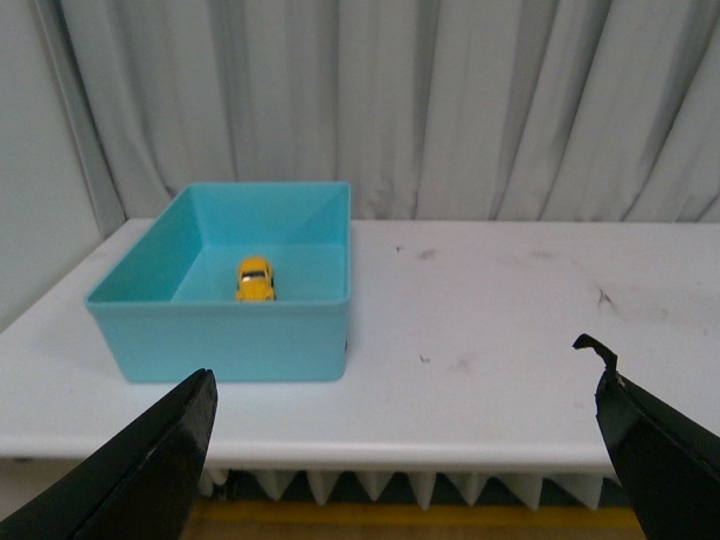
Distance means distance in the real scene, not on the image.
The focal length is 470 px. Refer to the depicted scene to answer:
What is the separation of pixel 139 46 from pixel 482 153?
497 mm

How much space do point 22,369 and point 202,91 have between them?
0.41 metres

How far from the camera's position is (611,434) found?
0.309 ft

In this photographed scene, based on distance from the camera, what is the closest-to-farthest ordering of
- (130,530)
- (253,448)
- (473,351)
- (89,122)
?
(130,530) → (253,448) → (473,351) → (89,122)

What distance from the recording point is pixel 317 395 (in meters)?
0.45

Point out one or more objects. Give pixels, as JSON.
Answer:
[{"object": "bin", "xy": [227, 339]}]

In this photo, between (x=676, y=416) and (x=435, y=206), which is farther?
(x=435, y=206)

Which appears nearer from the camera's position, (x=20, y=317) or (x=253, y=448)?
(x=253, y=448)

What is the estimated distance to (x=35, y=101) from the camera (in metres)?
0.58

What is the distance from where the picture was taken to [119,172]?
707 mm

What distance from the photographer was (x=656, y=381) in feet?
1.55

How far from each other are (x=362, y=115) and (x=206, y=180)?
256 mm

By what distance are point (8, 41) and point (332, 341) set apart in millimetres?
519

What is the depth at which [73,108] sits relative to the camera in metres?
0.63

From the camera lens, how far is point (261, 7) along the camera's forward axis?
0.59 m

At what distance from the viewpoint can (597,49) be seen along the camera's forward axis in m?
0.61

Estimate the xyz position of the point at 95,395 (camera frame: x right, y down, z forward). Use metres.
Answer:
(-0.257, 0.122, 0.445)

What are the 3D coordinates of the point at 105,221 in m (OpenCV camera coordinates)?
(-0.396, -0.076, 0.718)
